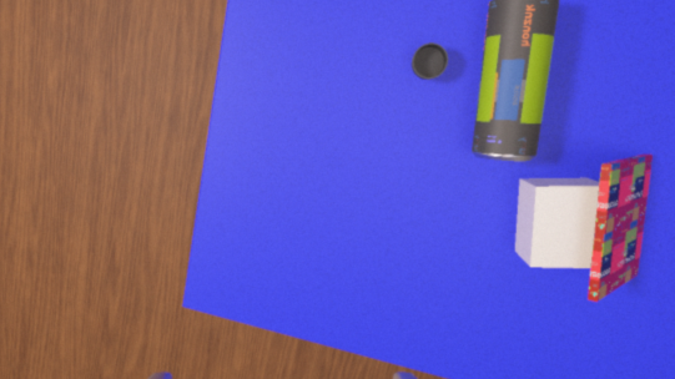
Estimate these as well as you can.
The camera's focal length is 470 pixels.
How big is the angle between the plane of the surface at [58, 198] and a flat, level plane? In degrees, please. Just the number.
0
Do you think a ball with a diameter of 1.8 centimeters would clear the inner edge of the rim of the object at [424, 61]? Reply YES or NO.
YES
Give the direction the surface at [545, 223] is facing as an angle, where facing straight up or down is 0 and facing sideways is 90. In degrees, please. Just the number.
0
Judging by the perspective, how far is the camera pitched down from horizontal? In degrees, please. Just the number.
79
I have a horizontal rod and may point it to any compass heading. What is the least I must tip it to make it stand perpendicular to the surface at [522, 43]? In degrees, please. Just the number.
83
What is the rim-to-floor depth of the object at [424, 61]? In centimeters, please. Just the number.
1.8
